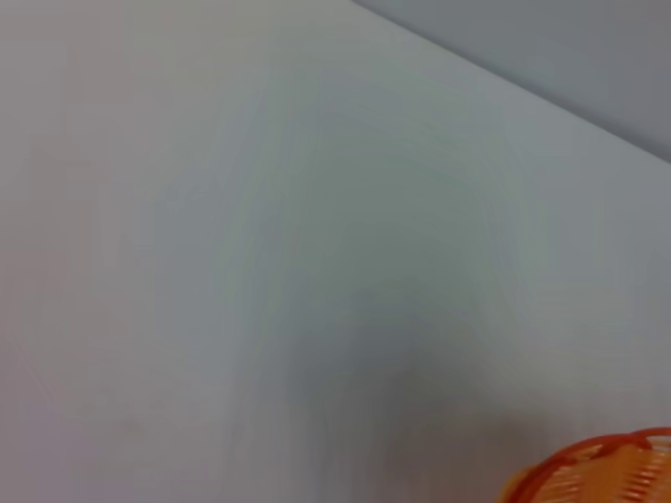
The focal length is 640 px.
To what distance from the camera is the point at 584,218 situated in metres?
0.393

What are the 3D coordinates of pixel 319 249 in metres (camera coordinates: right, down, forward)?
(-0.005, -0.002, 0.310)

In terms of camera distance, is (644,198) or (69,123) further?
(644,198)

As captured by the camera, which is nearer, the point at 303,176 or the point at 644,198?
the point at 303,176

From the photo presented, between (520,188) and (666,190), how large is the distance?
144 mm

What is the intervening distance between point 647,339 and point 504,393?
11.4 cm

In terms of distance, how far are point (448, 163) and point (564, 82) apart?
0.111 meters

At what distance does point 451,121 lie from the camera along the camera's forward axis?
37.8 cm

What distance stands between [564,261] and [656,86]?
12.6cm

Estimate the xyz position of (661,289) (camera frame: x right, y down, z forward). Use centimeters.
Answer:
(20.9, 2.2, 40.7)

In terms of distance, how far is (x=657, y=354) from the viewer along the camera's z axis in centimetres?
37.8

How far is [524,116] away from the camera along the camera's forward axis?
0.406 m

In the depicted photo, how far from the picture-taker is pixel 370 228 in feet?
1.064

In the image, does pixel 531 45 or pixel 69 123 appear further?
pixel 531 45

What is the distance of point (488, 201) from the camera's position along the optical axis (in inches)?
14.23

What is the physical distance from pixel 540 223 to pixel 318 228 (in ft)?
0.462

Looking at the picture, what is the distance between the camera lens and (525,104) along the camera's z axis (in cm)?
41.2

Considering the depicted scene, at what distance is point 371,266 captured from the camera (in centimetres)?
31.8

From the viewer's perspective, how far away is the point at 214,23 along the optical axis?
0.337 meters

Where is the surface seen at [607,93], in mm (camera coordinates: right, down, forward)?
(175, -101, 406)
